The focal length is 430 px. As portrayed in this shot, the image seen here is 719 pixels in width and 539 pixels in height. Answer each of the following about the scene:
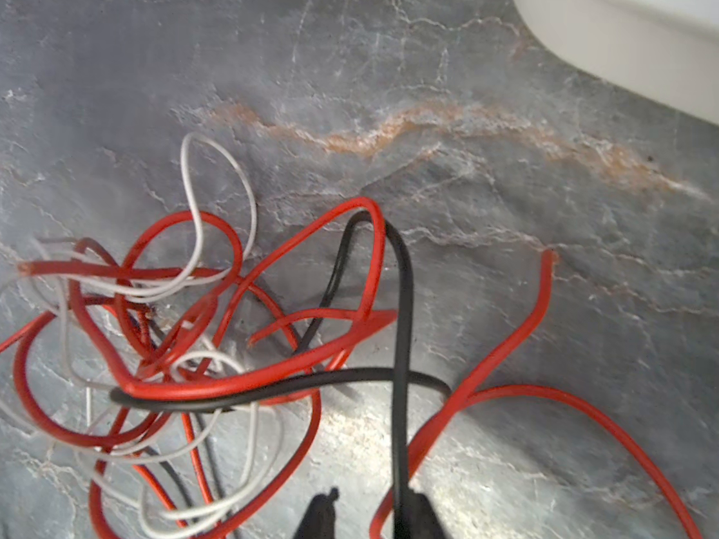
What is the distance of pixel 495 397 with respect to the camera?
14.3cm

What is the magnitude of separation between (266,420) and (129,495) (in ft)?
0.258

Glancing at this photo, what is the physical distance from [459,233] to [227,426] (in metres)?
0.116

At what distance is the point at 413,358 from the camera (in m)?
0.152

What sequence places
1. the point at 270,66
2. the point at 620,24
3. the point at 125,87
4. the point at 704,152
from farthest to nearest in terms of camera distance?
1. the point at 125,87
2. the point at 270,66
3. the point at 704,152
4. the point at 620,24

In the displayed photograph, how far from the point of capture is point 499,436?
0.468 ft

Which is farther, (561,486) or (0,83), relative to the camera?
(0,83)

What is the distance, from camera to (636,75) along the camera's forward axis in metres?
0.107

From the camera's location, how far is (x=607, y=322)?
0.132 metres

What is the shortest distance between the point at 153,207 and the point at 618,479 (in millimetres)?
196

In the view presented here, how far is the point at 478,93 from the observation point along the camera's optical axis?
0.472 ft

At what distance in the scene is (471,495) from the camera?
0.146 meters

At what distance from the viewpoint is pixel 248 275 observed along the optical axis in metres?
0.168

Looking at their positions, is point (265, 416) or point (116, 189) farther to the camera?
point (116, 189)

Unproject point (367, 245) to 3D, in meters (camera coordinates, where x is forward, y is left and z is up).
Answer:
(0.157, -0.003, 0.008)

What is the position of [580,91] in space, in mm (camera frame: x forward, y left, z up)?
(134, -69, 52)

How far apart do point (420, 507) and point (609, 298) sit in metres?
0.088
